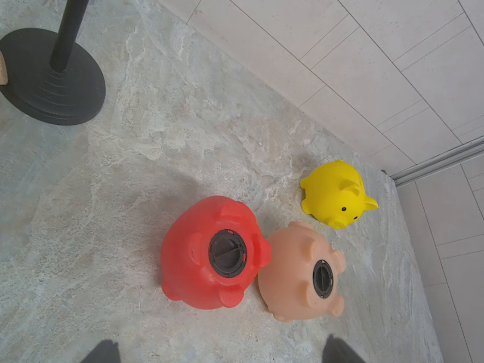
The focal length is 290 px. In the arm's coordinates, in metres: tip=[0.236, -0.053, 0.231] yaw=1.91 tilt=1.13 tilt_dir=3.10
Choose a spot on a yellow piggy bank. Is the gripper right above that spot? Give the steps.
Yellow piggy bank: pixel (337, 201)
Where the gripper would land: (67, 358)
Gap right in the image ≈ 0.355 m
Gap up in the image ≈ 0.217 m
Image right, in the arm's axes = (cos(yaw), sin(yaw)) = (cos(1.91), sin(1.91)) = (-0.333, 0.943)
Image up, in the arm's axes = (-sin(yaw), cos(yaw)) = (-0.943, -0.333)
Move = gap right × image right + gap up × image up = 0.355 × (-0.333, 0.943) + 0.217 × (-0.943, -0.333) = (-0.323, 0.263) m
New position = tip + move = (0.236, -0.053) + (-0.323, 0.263) = (-0.087, 0.210) m
Length of the move = √((-0.323)² + 0.263²) = 0.417 m
Lined up (within 0.02 m)? 0.417 ≥ 0.02, so no
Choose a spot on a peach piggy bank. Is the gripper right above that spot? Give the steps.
Peach piggy bank: pixel (297, 280)
Where the gripper would land: (67, 358)
Gap right in the image ≈ 0.215 m
Gap up in the image ≈ 0.075 m
Image right, in the arm's axes = (cos(yaw), sin(yaw)) = (cos(1.91), sin(1.91)) = (-0.333, 0.943)
Image up, in the arm's axes = (-sin(yaw), cos(yaw)) = (-0.943, -0.333)
Move = gap right × image right + gap up × image up = 0.215 × (-0.333, 0.943) + 0.075 × (-0.943, -0.333) = (-0.142, 0.178) m
New position = tip + move = (0.236, -0.053) + (-0.142, 0.178) = (0.094, 0.125) m
Length of the move = √((-0.142)² + 0.178²) = 0.228 m
Lined up (within 0.02 m)? 0.228 ≥ 0.02, so no
